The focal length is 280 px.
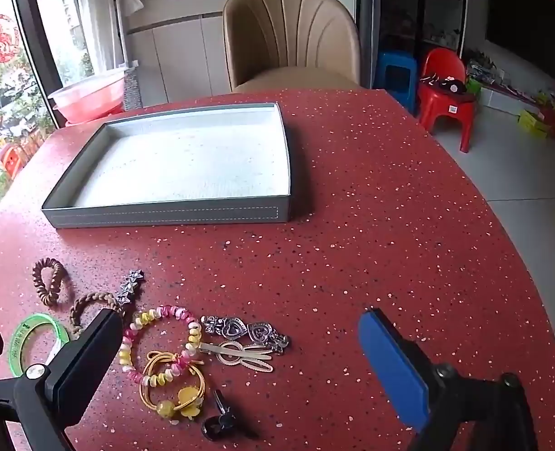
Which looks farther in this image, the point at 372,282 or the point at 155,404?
the point at 372,282

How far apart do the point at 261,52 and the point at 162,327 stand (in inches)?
42.70

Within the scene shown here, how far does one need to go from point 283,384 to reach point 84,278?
21.3cm

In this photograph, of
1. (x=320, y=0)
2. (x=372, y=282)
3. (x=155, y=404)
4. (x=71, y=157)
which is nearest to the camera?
(x=155, y=404)

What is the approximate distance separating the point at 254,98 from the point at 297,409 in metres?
0.50

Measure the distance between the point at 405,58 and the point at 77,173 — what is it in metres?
1.84

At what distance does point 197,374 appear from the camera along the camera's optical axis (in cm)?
17.7

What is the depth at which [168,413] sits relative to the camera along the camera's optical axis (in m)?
0.15

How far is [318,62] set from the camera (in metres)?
1.01

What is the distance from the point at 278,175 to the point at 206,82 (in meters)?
1.54

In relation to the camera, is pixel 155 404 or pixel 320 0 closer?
pixel 155 404

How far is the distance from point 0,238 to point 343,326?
1.505 feet

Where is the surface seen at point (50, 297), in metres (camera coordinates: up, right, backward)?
(-0.068, -0.212, -0.193)

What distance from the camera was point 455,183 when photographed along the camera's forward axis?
0.34 meters

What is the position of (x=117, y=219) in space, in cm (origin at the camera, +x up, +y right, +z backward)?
(0.7, -16.9, -26.3)

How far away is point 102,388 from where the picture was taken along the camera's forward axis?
0.16 meters

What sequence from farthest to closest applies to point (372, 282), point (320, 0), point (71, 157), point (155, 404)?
point (320, 0) → point (71, 157) → point (372, 282) → point (155, 404)

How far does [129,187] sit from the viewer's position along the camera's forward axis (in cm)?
31.3

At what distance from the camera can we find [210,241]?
0.26 m

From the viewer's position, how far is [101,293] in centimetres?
20.7

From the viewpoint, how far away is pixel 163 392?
6.52 inches

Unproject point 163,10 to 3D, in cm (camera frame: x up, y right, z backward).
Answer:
(123.1, -58.8, -113.3)

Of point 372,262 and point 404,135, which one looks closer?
point 372,262
